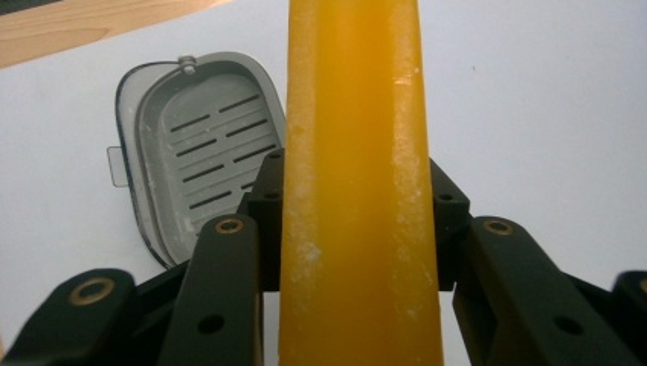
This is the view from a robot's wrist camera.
Estimate how far the grey soap dish @ 191,153 lies from the orange soap bar @ 359,191 in the physical scene. Answer in a sentence. Answer: It comes to 143mm.
From the camera's point of view, is the orange soap bar @ 359,191 more than 100mm away? Reply YES or NO. Answer: NO
Work out how far point 113,224 is from point 606,241. Answer in a sentence. Answer: It's about 339mm.
Estimate how far from the lens point 562,145 is. Answer in a sentence. Answer: The depth is 259mm.
